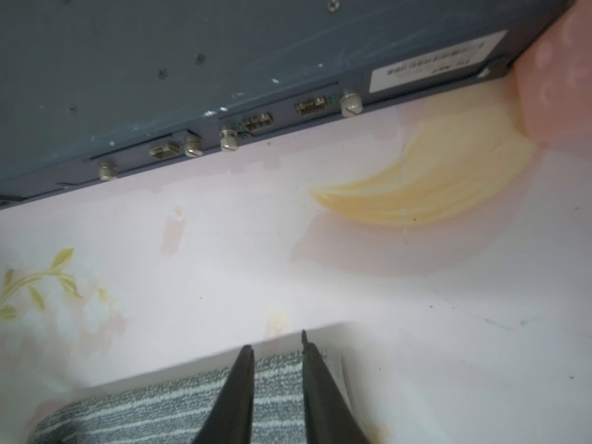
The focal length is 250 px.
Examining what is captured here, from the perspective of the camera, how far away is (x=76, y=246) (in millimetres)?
198

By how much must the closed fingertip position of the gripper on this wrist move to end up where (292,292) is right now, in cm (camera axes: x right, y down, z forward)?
(0.4, -0.8, 6.4)

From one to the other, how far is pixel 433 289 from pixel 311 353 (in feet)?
0.293

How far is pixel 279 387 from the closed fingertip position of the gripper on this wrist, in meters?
0.071

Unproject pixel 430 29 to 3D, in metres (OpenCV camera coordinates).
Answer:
(0.053, -0.072, 0.103)

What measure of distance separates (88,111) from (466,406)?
265mm

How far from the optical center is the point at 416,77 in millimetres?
123

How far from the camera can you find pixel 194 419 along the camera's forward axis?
6.40 inches

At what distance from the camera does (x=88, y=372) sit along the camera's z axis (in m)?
0.191

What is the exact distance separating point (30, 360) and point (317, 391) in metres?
0.289

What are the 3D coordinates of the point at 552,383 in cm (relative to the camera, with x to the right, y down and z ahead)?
(12.4, 7.3, 13.2)

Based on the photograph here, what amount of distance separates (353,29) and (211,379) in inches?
7.95

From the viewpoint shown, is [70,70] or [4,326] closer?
[70,70]

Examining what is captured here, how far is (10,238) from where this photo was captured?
0.709 feet

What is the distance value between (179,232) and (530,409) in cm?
22.0

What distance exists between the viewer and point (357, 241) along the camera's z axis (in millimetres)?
152

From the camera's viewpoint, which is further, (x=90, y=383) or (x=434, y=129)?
(x=90, y=383)

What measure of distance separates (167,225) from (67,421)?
17.3cm

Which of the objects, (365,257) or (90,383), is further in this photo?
(90,383)

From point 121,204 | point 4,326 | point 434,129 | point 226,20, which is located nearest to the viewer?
point 226,20

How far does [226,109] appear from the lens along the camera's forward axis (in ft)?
0.394

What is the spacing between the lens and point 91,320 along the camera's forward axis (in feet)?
0.631

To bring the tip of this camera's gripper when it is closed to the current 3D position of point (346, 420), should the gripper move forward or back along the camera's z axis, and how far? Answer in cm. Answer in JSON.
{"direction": "back", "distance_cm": 3.2}

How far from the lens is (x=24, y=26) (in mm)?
159

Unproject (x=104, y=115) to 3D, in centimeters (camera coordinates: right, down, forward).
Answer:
(-11.4, -5.9, 13.8)

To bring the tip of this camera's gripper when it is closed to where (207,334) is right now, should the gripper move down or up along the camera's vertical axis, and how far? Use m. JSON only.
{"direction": "down", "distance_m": 0.024}

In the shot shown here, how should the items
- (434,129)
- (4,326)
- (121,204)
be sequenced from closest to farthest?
(434,129) → (121,204) → (4,326)
